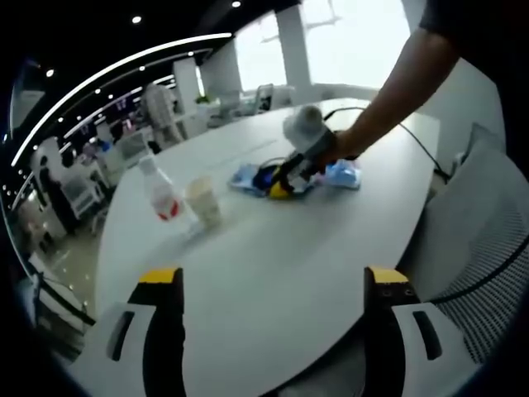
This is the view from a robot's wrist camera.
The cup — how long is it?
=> approximately 9.9cm
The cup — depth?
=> approximately 28.8cm
